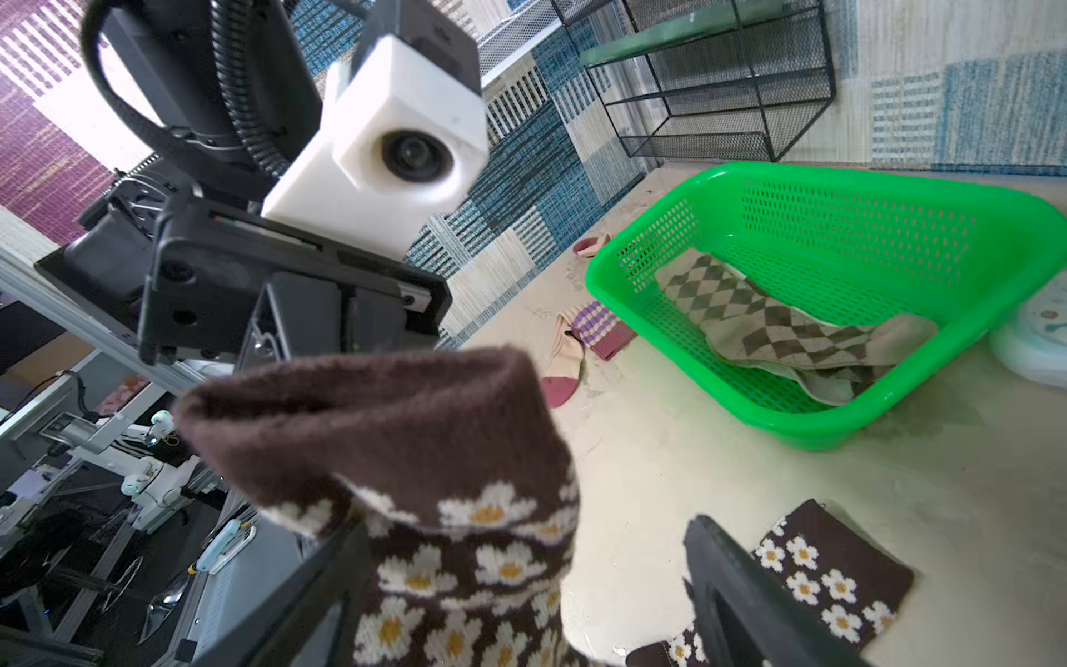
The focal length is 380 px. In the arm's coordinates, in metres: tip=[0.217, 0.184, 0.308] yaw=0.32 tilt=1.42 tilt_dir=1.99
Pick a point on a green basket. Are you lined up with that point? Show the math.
Green basket: pixel (808, 427)
Where the gripper would land if lowered straight down: (555, 568)
Gap right in the picture ≈ 0.115 m
Gap up in the picture ≈ 0.133 m
Picture right, in the arm's axes = (cos(yaw), sin(yaw)) = (cos(0.32), sin(0.32)) = (0.949, 0.315)
Picture up, in the arm's axes = (-sin(yaw), cos(yaw)) = (-0.315, 0.949)
Move = gap right × picture right + gap up × picture up = 0.115 × (0.949, 0.315) + 0.133 × (-0.315, 0.949) = (0.067, 0.162) m
Target = tip + move = (0.217, 0.184) + (0.067, 0.162) = (0.284, 0.346) m
Distance to move = √(0.067² + 0.162²) = 0.175 m
Lined up (within 0.02 m)? 0.175 ≥ 0.02, so no
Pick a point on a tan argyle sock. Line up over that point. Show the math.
Tan argyle sock: pixel (768, 323)
Where the gripper would land if lowered straight down: (555, 568)
Gap right in the picture ≈ 0.150 m
Gap up in the picture ≈ 0.282 m
Picture right, in the arm's axes = (cos(yaw), sin(yaw)) = (cos(0.32), sin(0.32)) = (0.949, 0.315)
Picture up, in the arm's axes = (-sin(yaw), cos(yaw)) = (-0.315, 0.949)
Move = gap right × picture right + gap up × picture up = 0.150 × (0.949, 0.315) + 0.282 × (-0.315, 0.949) = (0.054, 0.315) m
Target = tip + move = (0.217, 0.184) + (0.054, 0.315) = (0.271, 0.499) m
Distance to move = √(0.054² + 0.315²) = 0.320 m
Lined up before the move (within 0.02 m)? 0.320 ≥ 0.02, so no
